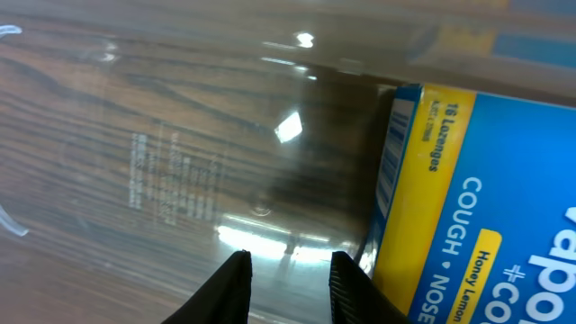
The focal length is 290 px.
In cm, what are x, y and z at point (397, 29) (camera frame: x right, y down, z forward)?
(3.9, -4.6, 10.1)

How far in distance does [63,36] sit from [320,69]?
0.109 metres

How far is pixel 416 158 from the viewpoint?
0.070 meters

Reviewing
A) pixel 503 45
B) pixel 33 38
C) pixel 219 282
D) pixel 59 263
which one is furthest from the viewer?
pixel 59 263

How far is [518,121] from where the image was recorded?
6.4 cm

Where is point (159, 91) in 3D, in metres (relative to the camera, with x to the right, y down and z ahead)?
(-0.051, -0.028, 0.119)

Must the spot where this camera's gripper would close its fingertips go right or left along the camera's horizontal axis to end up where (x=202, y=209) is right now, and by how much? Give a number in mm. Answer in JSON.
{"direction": "left", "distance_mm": 36}

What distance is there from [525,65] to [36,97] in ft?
0.638

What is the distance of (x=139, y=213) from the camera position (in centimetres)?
13.3

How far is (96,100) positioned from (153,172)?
3.9cm

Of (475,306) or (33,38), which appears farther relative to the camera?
(33,38)

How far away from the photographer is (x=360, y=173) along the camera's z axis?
0.368 ft

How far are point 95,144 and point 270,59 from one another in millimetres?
87

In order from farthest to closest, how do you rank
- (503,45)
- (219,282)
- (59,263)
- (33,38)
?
(59,263)
(33,38)
(503,45)
(219,282)

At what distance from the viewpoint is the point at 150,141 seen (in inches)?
4.88

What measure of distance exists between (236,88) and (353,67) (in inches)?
1.76

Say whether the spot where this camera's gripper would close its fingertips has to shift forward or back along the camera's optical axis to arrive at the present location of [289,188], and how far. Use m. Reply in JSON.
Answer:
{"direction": "forward", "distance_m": 0.024}

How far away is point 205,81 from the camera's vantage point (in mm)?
115

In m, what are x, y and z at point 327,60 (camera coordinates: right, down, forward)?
(0.015, -0.036, 0.106)

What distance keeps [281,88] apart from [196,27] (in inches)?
1.59

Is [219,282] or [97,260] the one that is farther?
[97,260]

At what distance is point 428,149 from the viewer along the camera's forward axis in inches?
2.72

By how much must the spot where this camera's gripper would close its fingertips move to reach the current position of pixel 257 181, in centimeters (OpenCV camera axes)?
(-1.1, -2.6, 2.5)

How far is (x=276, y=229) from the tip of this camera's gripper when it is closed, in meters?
0.029

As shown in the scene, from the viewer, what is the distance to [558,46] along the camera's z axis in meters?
0.094

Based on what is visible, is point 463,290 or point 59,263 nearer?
point 463,290

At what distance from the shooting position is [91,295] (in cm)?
14.9
